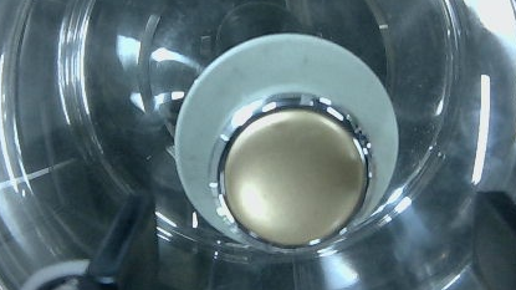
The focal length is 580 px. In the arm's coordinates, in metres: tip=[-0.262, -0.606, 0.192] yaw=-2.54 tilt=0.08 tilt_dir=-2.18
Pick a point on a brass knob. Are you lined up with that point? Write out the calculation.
Brass knob: at (295, 181)
Going straight down, the gripper lands at: (314, 214)
Offset right in the picture ≈ -0.006 m
Offset up in the picture ≈ 0.011 m
Picture right, in the arm's axes = (cos(yaw), sin(yaw)) = (cos(-2.54), sin(-2.54)) = (-0.824, -0.566)
Picture up, in the arm's axes = (-sin(yaw), cos(yaw)) = (0.566, -0.824)
Move = offset right × picture right + offset up × picture up = -0.006 × (-0.824, -0.566) + 0.011 × (0.566, -0.824) = (0.011, -0.006) m
Goal = tip + move = (-0.262, -0.606) + (0.011, -0.006) = (-0.251, -0.612) m
Length of the move = √(0.011² + (-0.006)²) = 0.013 m
Lined up (within 0.02 m)? 0.013 < 0.02, so yes
